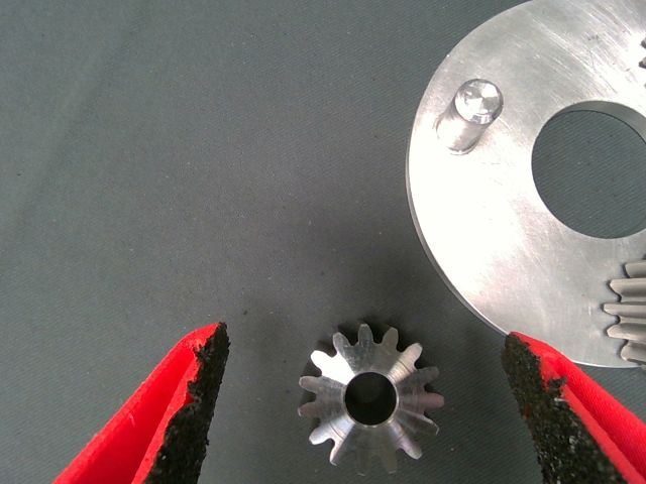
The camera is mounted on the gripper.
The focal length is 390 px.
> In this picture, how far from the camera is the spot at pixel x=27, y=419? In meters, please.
~0.136 m
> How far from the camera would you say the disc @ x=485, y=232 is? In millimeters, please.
~137 mm
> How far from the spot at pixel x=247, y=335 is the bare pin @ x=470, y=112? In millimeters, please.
~104 mm
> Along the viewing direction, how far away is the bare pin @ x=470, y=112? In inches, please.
~4.6 in
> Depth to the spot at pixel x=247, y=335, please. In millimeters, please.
~139 mm
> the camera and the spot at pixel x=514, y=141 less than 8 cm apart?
nope
